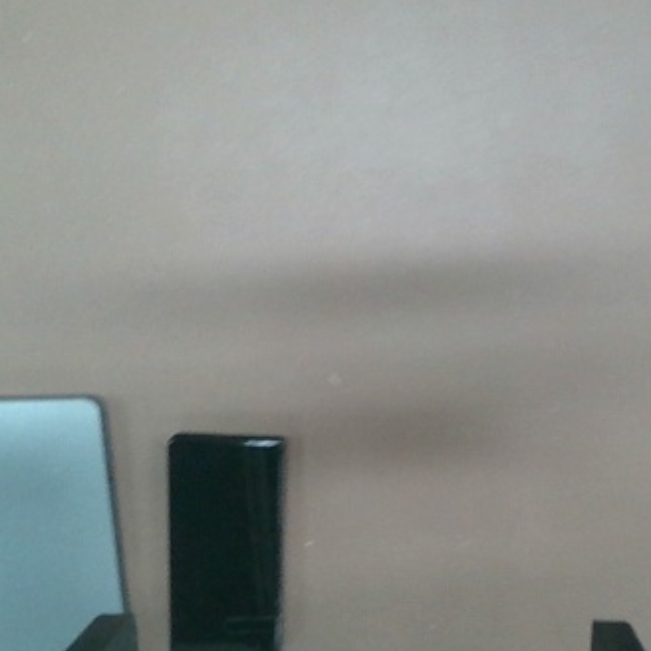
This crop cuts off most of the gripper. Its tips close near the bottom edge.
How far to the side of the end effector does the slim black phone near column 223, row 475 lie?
For the slim black phone: 112 millimeters to the left.
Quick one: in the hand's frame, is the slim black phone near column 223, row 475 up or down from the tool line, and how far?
In the gripper's frame, the vertical correction needed to align with the slim black phone near column 223, row 475 is 50 millimeters down.
